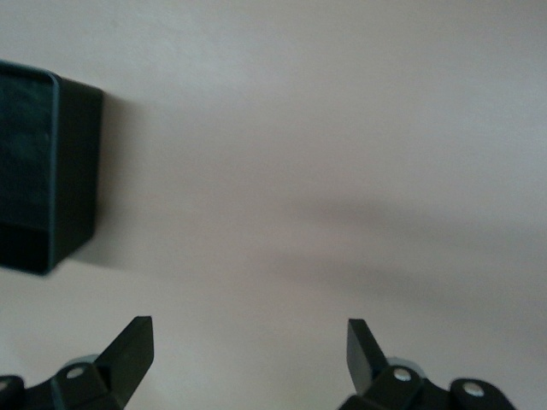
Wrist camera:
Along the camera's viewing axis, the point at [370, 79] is 414mm out.
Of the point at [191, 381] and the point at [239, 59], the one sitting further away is the point at [191, 381].
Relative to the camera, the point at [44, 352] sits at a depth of 546mm.
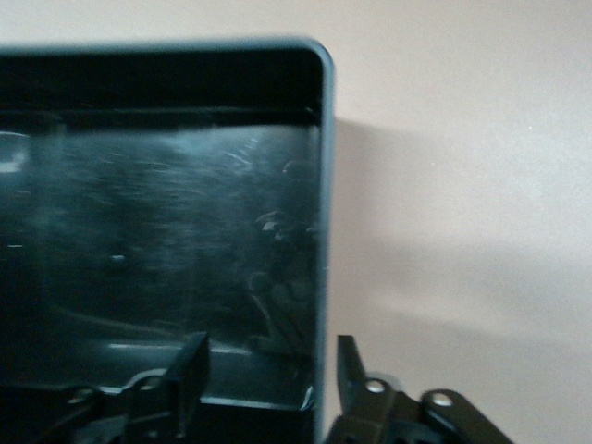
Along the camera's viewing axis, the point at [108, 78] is 186mm out.
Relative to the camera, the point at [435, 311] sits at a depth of 250mm.
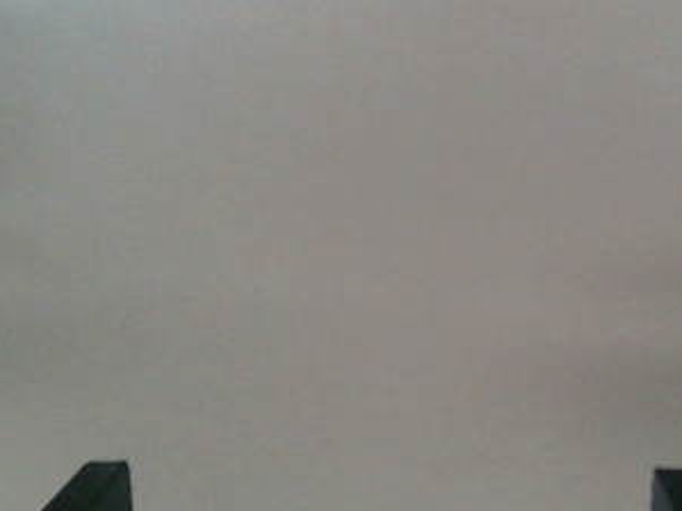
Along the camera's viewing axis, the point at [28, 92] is 585mm out.
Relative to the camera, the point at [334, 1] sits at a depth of 544mm.
